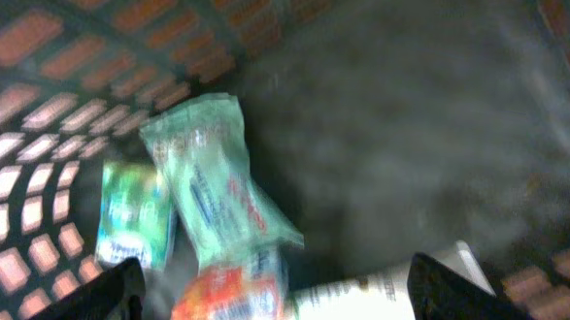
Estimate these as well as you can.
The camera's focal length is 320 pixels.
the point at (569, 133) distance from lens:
22.1 cm.
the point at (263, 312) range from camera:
19.7 cm.
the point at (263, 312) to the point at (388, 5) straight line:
22.2 cm.
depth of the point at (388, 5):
21.9 cm.
